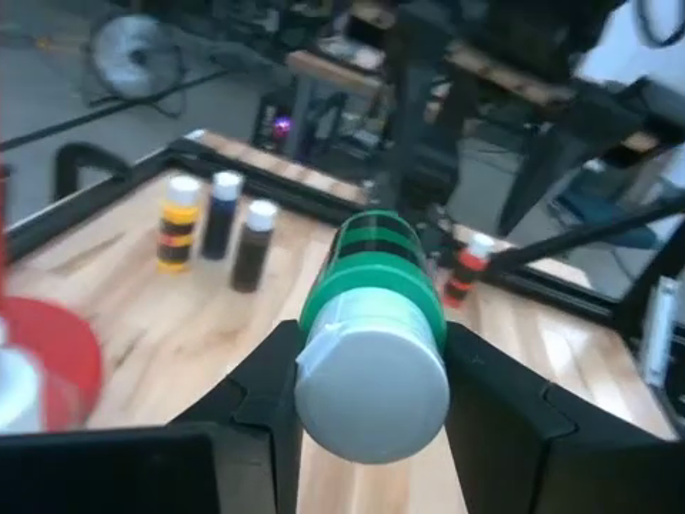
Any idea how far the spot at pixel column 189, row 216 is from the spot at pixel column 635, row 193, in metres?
3.022 metres
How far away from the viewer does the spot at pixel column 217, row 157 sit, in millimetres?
739 millimetres
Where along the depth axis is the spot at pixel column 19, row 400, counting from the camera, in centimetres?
18.0 centimetres
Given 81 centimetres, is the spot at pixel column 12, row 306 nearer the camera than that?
Yes
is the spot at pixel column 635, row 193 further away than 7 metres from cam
No
